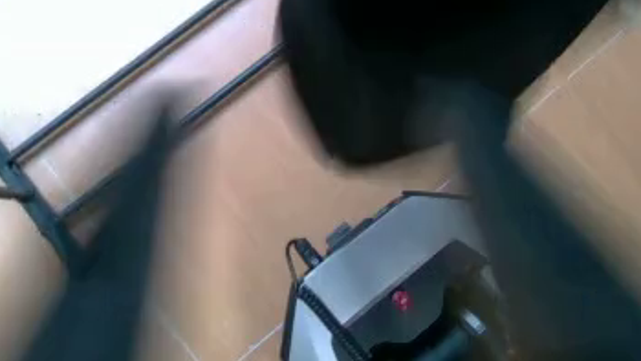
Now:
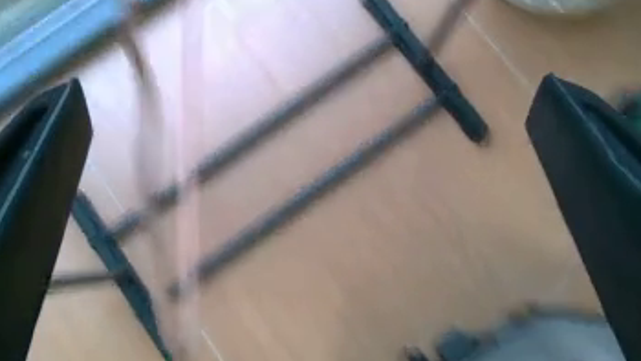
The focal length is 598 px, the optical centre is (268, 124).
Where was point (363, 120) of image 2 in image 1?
[258, 36]
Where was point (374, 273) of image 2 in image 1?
[271, 181]
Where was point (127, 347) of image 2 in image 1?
[34, 264]
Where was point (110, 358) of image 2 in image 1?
[18, 276]
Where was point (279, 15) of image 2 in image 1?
out of view
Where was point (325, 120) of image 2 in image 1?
[221, 38]
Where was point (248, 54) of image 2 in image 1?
out of view
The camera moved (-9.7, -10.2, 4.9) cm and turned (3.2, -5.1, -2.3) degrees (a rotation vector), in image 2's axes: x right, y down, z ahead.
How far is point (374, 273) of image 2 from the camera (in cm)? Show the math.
Match in image 1: (271, 181)
Lens distortion: small
Corrected for the turn = (271, 181) rotated by (-3.2, 5.1, 2.3) degrees = (322, 216)
Disparity in y = 216 − 273 = -57 px
Pixels from centre = 216 − 124 = 92 px
Depth = (focal length × move down − pixels from centre × move ahead) ÷ disparity = (598 × (-10.2) − 92 × 4.9) ÷ (-57) = (-6099.6 − 450.8) ÷ (-57) = -6550.4 ÷ (-57) = 114.9 cm
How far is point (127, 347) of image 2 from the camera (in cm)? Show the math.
Match in image 1: (34, 264)
Lens distortion: small
Corrected for the turn = (34, 264) rotated by (-3.2, 5.1, 2.3) degrees = (85, 287)
Disparity in y = 287 − 347 = -60 px
Pixels from centre = 287 − 124 = 163 px
Depth = (focal length × move down − pixels from centre × move ahead) ÷ disparity = (598 × (-10.2) − 163 × 4.9) ÷ (-60) = (-6099.6 − 798.7) ÷ (-60) = -6898.3 ÷ (-60) = 115.0 cm
